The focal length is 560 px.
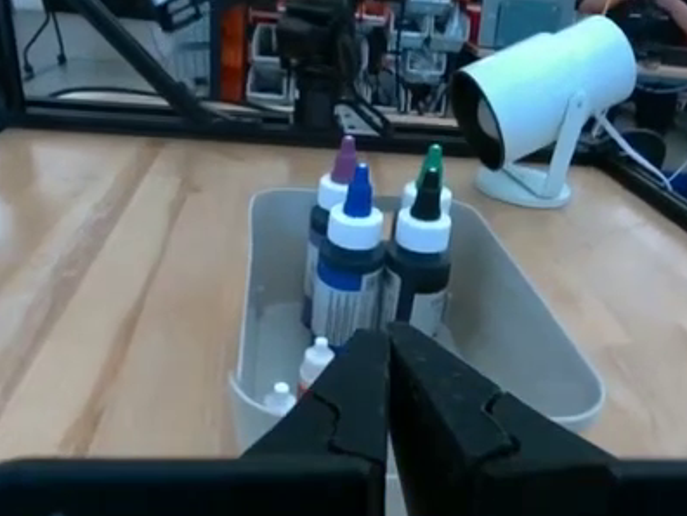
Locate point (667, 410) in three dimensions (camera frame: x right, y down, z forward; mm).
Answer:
(187, 88, 330)

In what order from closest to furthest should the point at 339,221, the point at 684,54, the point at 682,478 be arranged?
1. the point at 682,478
2. the point at 339,221
3. the point at 684,54

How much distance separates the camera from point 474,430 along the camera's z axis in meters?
0.066

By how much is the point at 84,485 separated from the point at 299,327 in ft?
1.063

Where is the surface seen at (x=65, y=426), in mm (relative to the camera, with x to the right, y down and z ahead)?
(-135, 82, 271)

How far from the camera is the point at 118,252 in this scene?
0.418 meters

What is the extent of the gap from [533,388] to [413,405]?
0.200 meters

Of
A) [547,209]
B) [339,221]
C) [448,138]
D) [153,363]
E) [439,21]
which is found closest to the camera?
[339,221]

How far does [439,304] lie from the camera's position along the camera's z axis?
0.307 metres

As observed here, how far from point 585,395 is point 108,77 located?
363.9cm

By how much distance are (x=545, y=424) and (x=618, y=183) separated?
68.6 centimetres

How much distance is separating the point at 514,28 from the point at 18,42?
75.79 inches

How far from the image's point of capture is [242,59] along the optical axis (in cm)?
234.8

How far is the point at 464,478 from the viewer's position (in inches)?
2.49

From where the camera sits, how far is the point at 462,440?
0.209 ft

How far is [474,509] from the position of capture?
0.199 ft

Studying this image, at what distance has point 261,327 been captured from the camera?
1.160 ft

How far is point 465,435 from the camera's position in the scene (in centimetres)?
6.5

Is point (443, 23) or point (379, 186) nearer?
point (379, 186)

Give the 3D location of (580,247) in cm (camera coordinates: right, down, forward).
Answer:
(21.3, -1.0, 51.1)

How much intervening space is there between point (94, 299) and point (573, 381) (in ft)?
0.951

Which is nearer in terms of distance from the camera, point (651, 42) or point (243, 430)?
point (243, 430)

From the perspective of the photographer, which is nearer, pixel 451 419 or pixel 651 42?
pixel 451 419
